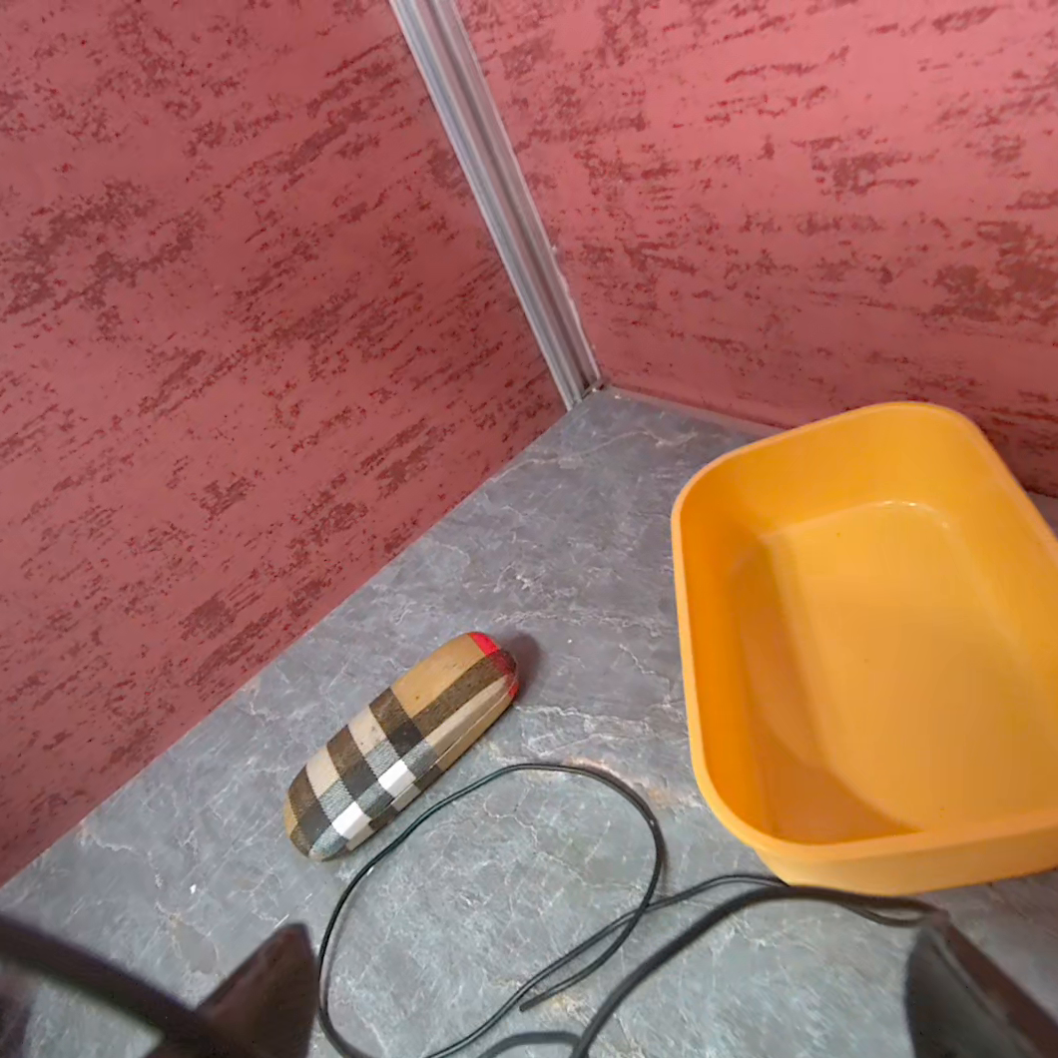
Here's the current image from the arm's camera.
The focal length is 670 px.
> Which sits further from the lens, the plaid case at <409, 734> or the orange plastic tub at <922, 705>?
The plaid case is farther.
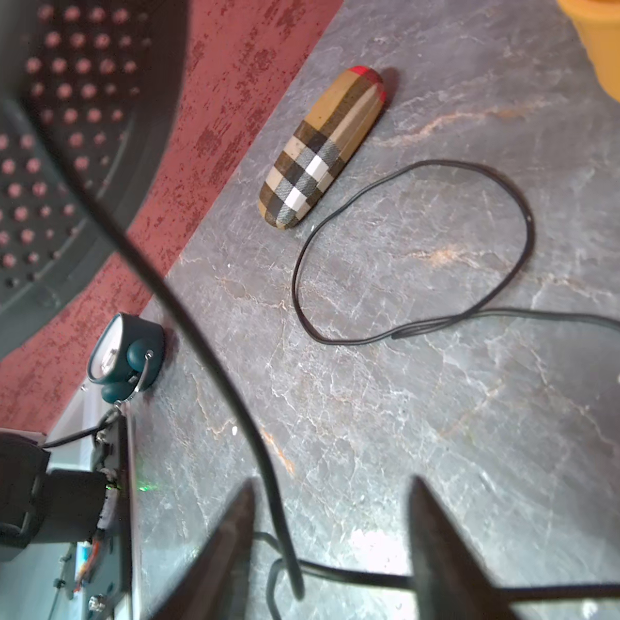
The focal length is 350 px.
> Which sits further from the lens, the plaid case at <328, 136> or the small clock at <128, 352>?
The small clock is farther.
